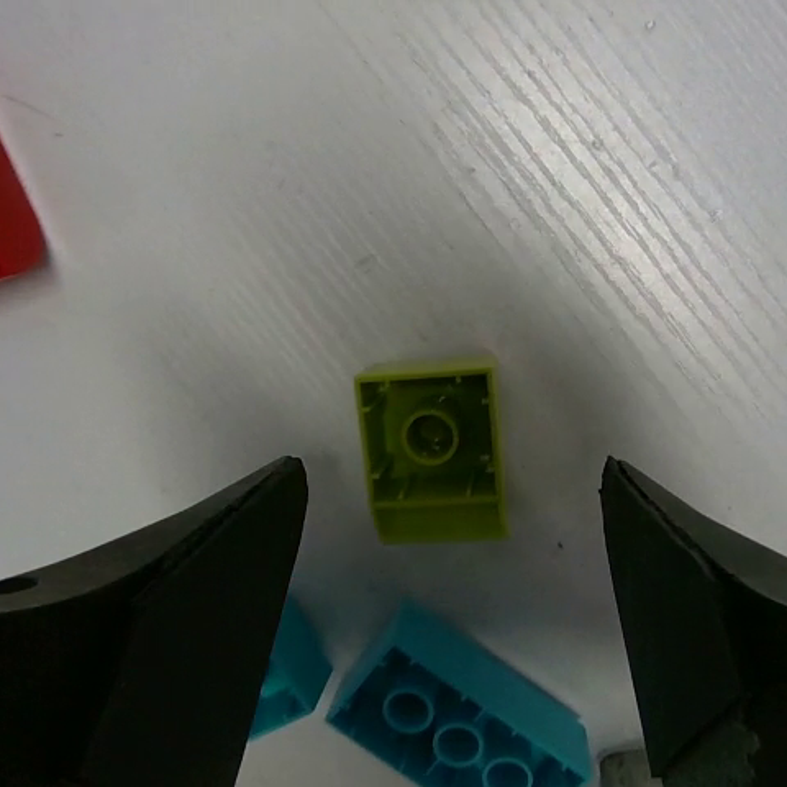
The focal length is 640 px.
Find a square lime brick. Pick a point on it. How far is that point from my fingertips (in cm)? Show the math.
Where the fingertips would meet: pixel (451, 474), depth ~ 14.9 cm
Square lime brick: pixel (425, 413), depth ~ 14.3 cm
Forward = object depth - fingertip depth = 14.3 - 14.9 = -0.6 cm
Right of the fingertips ~ -0.6 cm
Down from the fingertips ~ -1.4 cm
Total distance = sqrt(forward**2 + right**2 + down**2) = sqrt((-0.6)**2 + (-0.6)**2 + (-1.4)**2) = 1.6 cm
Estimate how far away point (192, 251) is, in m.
0.16
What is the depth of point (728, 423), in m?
0.16
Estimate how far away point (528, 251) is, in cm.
15.8
